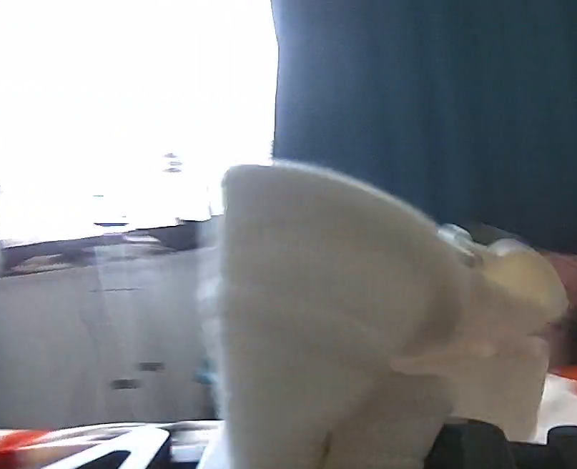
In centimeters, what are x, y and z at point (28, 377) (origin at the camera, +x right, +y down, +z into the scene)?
(-98.9, 51.2, 178.5)

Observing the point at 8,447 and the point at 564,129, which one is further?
the point at 564,129

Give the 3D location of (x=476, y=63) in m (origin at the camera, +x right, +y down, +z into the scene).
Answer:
(0.700, -0.667, 1.877)

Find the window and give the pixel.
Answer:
(130, 79)

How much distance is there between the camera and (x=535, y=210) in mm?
1888

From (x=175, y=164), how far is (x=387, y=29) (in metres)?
0.943

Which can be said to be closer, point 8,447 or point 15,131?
point 8,447

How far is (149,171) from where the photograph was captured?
2.029m

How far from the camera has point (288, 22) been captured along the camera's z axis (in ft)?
5.990

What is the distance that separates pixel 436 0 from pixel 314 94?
2.061 ft

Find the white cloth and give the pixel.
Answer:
(344,344)

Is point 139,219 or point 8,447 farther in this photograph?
point 139,219

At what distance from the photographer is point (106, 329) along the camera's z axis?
1.749 metres

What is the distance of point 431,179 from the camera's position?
1.859 meters

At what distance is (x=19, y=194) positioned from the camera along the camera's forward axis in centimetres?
197.1

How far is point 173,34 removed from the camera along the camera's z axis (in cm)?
203.4

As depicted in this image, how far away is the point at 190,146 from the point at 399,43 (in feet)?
2.873

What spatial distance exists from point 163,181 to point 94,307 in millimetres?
548

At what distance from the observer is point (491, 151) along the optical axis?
1881mm
